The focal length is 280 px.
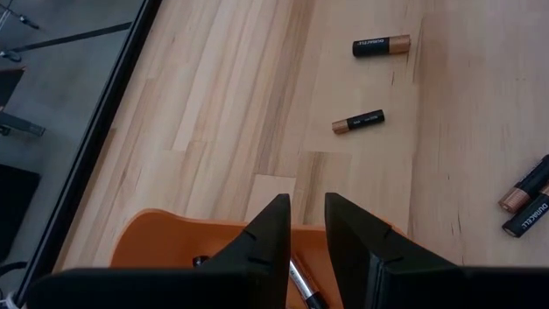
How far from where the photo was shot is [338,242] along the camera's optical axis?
86mm

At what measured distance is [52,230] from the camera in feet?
1.134

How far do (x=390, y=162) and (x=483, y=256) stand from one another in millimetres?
86

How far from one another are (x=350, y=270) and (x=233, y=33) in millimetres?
344

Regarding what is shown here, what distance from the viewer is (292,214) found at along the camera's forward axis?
0.787 ft

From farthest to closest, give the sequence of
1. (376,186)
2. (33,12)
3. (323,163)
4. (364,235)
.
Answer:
(33,12)
(323,163)
(376,186)
(364,235)

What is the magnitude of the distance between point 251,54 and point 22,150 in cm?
274.3

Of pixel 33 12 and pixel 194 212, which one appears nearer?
pixel 194 212

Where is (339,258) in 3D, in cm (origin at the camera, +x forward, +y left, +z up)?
(8.6, -2.0, -3.2)

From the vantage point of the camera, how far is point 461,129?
20.8 centimetres

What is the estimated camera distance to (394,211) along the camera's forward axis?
207 millimetres

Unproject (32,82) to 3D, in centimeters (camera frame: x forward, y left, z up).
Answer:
(263.6, 224.3, 66.6)

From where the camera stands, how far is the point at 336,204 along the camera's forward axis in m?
0.092

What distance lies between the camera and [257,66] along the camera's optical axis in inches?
12.59

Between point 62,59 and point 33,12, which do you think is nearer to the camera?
point 62,59

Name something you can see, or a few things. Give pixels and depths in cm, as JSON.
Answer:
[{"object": "battery", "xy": [304, 286], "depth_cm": 19.8}]

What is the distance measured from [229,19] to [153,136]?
0.590 ft

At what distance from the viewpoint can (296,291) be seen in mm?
212
